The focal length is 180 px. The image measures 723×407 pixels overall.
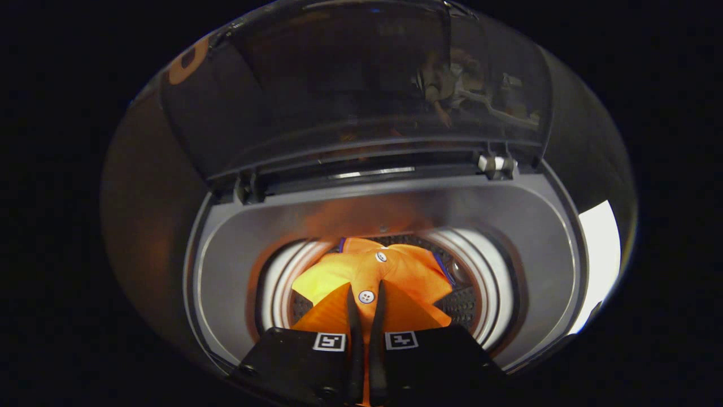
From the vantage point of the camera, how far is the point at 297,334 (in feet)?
0.202

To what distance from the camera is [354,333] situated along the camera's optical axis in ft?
0.247

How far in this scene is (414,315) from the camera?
0.091 meters

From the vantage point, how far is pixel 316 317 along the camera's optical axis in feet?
0.287

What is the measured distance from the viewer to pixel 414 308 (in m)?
0.099

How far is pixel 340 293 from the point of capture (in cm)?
12.0

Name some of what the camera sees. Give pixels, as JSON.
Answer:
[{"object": "perforated drum", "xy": [469, 305]}, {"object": "orange shirt", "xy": [406, 271]}, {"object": "top-loading washing machine", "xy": [525, 237]}, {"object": "dark see-through lid", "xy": [361, 90]}]

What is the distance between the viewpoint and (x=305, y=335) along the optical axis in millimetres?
62

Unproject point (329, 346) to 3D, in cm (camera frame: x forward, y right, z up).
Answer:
(5.6, -1.5, -6.5)

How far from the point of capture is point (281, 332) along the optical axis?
0.061 meters
